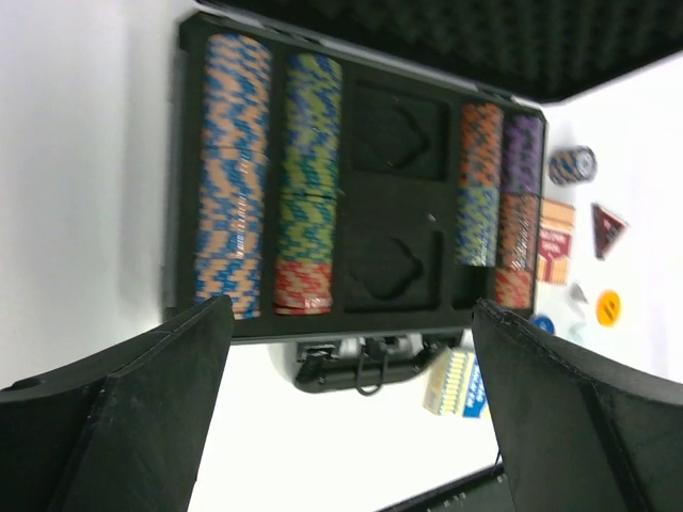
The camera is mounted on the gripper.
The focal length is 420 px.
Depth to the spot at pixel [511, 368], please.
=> 4.4 in.
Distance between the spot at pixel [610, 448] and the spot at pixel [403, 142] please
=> 11.8 in
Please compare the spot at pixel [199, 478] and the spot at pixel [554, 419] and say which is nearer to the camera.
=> The spot at pixel [554, 419], it seems.
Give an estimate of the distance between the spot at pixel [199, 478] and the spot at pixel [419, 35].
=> ~14.7 in
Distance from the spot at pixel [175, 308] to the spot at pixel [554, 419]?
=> Around 8.8 in.
